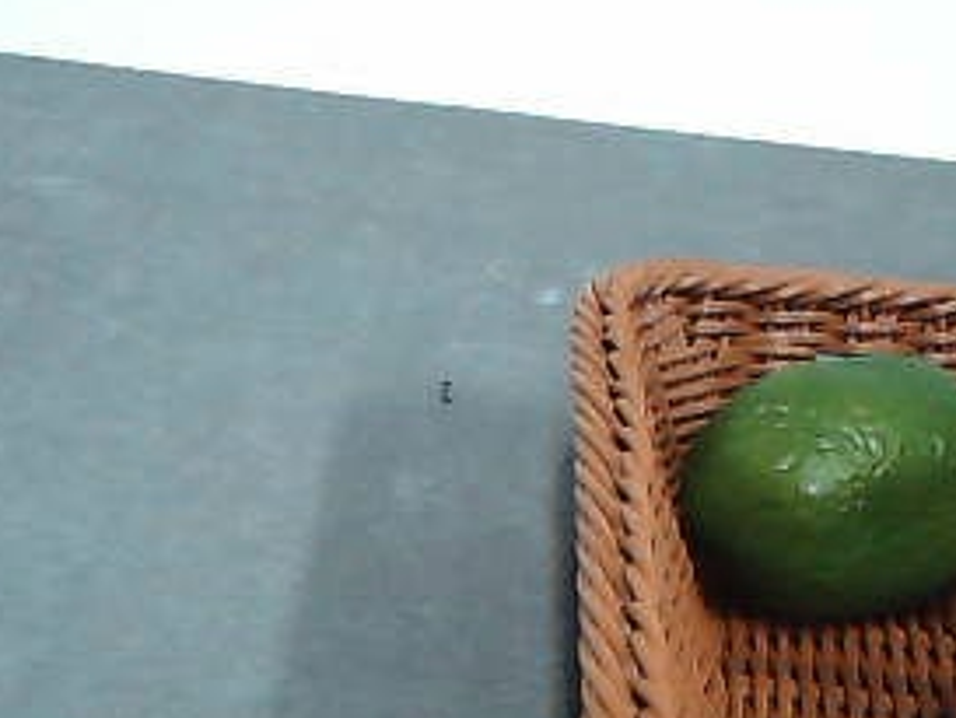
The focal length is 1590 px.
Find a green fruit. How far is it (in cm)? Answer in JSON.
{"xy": [849, 474], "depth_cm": 33.0}
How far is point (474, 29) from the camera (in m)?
0.69
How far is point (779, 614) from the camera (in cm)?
35.4
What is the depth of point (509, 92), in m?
0.70
